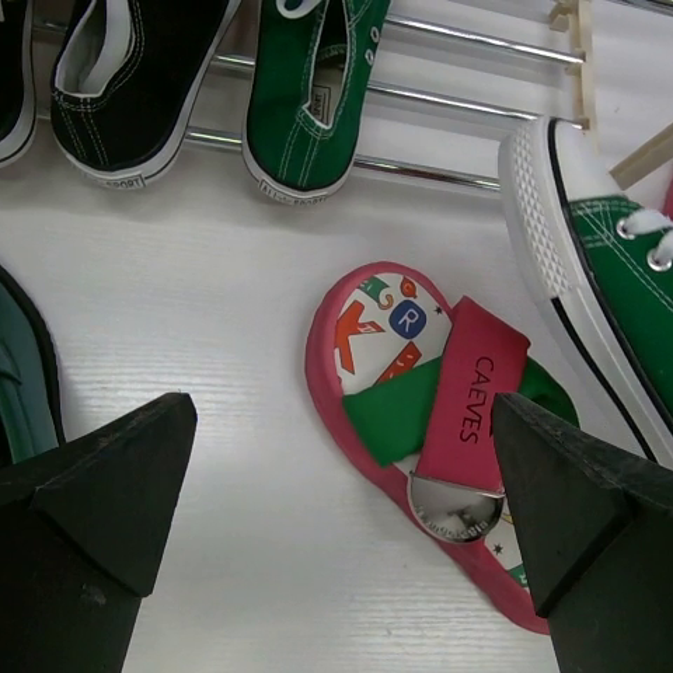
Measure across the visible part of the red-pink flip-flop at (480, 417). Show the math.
Actual size: about 11.6 cm
Opposite edges: (396, 503), (534, 363)
Size in the image = sqrt((534 - 396)^2 + (503 - 363)^2) = 197 px
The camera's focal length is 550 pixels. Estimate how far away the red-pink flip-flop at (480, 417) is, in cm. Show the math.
Distance = focal length * actual size / size in the image = 550 * 11.6 / 197 = 32.4 cm
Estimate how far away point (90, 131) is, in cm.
25.6
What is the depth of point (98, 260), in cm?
33.2
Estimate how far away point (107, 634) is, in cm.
10.1
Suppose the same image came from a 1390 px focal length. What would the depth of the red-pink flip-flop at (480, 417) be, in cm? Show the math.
Distance = focal length * actual size / size in the image = 1390 * 11.6 / 197 = 81.8 cm
